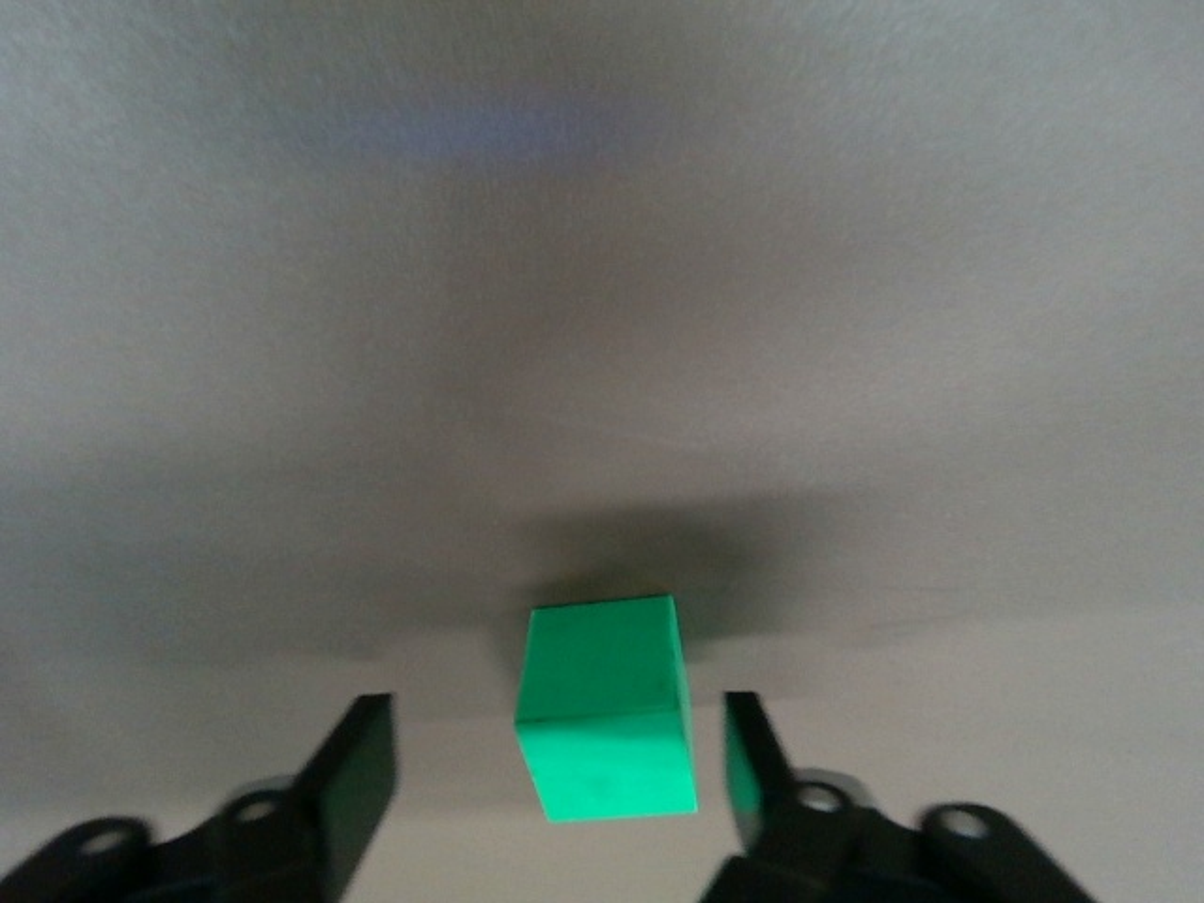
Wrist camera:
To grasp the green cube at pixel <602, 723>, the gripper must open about 0.037 m.
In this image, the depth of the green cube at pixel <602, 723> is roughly 0.148 m.
